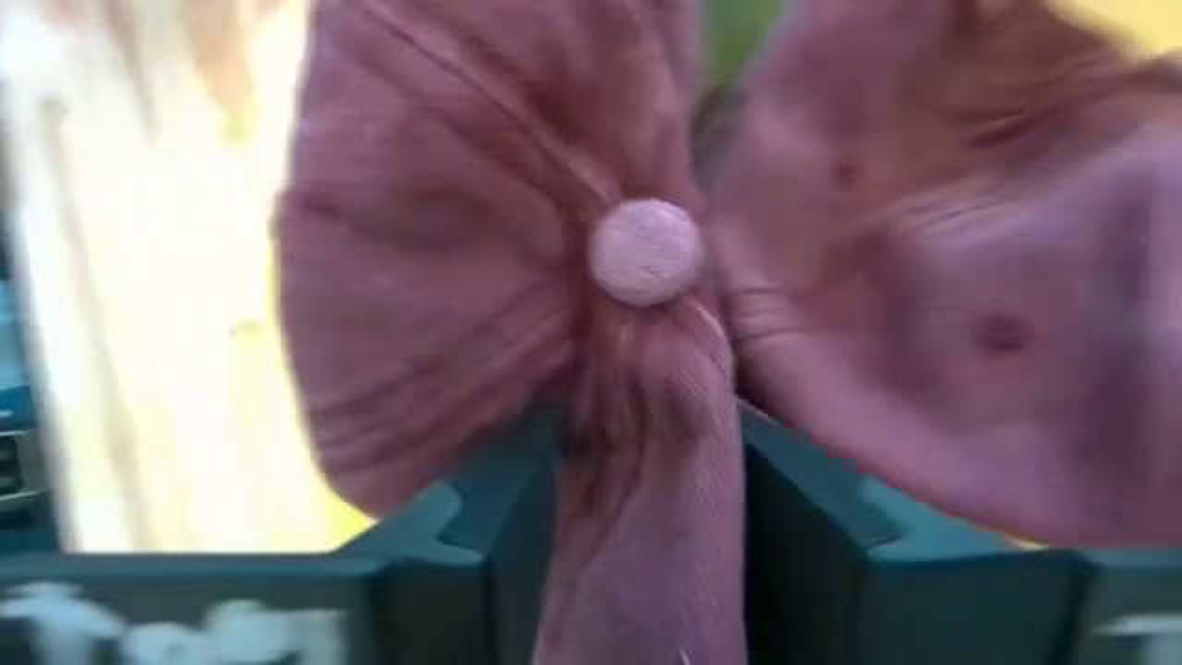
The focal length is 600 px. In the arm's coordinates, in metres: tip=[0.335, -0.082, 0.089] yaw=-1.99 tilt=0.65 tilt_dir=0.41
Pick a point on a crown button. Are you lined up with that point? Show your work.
Crown button: at (643, 250)
Spot straight below the gripper: (644, 436)
Gap right in the picture ≈ 0.010 m
Gap up in the picture ≈ 0.029 m
Picture right, in the arm's axes = (cos(yaw), sin(yaw)) = (cos(-1.99), sin(-1.99)) = (-0.407, -0.913)
Picture up, in the arm's axes = (-sin(yaw), cos(yaw)) = (0.913, -0.407)
Move = gap right × picture right + gap up × picture up = 0.010 × (-0.407, -0.913) + 0.029 × (0.913, -0.407) = (0.022, -0.021) m
Target = tip + move = (0.335, -0.082) + (0.022, -0.021) = (0.357, -0.103) m
Distance to move = √(0.022² + (-0.021)²) = 0.030 m
Lined up (within 0.02 m)? 0.030 ≥ 0.02, so no
